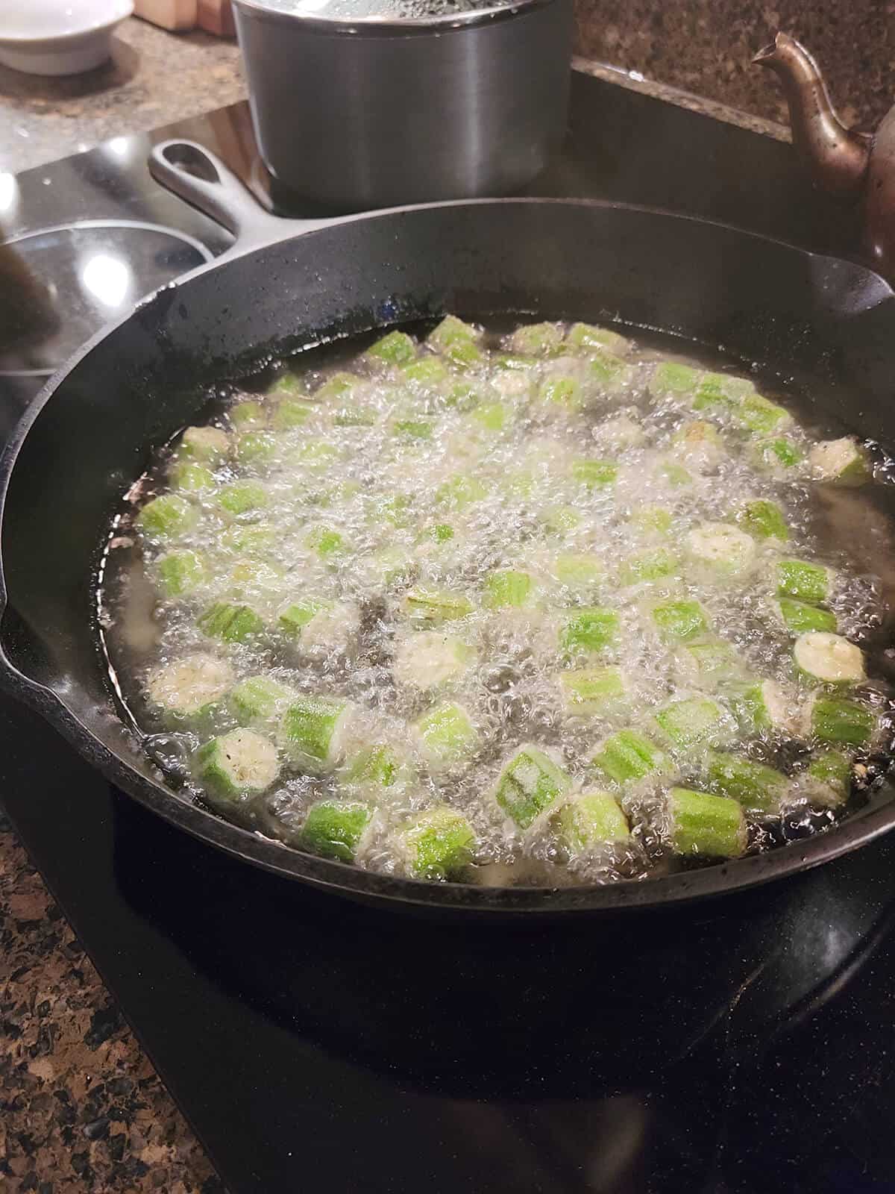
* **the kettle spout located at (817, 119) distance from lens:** 54.2 cm
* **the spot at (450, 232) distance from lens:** 55.8 cm
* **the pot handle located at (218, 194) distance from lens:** 53.3 cm
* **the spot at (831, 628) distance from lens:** 45.0 cm
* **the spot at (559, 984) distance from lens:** 38.1 cm
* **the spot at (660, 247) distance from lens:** 55.1 cm
